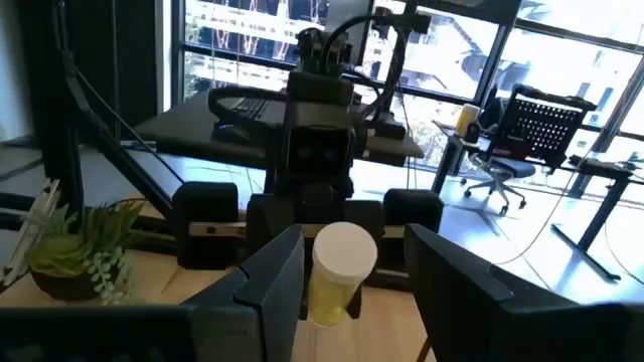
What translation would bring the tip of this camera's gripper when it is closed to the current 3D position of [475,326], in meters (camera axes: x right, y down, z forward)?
(0.019, 0.011, -0.044)

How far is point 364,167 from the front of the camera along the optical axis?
3.64 metres

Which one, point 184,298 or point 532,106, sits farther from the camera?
point 532,106

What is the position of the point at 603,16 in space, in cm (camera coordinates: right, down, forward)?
(273.8, -164.1, 321.6)

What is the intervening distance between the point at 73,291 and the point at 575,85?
4.46 metres

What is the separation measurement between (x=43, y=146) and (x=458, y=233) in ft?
8.77

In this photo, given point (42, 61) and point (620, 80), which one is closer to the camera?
point (42, 61)

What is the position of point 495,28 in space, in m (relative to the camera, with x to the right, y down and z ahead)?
(1.706, -1.559, 3.299)

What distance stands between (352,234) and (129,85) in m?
3.23

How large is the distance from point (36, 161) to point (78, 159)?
99.37 inches

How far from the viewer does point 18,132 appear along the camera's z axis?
8.185ft

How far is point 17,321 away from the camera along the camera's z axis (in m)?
0.03

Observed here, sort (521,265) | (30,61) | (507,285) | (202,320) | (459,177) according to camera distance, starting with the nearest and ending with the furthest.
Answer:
(202,320) → (507,285) → (30,61) → (521,265) → (459,177)

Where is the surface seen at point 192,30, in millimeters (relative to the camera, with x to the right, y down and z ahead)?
(-1339, -1478, 3172)

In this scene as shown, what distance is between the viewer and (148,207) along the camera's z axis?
0.62m

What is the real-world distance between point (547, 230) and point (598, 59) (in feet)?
6.37

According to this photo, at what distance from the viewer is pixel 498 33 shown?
3.31 m

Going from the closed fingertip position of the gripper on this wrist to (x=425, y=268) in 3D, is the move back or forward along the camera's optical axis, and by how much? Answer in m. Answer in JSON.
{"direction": "back", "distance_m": 0.021}

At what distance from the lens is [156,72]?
114.78 inches

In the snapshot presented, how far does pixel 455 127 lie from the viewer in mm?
2350

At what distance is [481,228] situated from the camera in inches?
110.53

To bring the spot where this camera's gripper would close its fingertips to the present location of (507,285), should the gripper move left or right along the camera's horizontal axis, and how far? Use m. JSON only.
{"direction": "right", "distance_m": 0.025}

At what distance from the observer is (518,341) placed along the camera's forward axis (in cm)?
5.3

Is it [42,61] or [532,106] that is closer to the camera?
[42,61]

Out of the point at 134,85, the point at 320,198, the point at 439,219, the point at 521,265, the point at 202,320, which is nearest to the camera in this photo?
the point at 202,320

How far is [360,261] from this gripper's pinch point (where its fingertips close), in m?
0.02

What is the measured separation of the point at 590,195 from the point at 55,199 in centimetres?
472.0
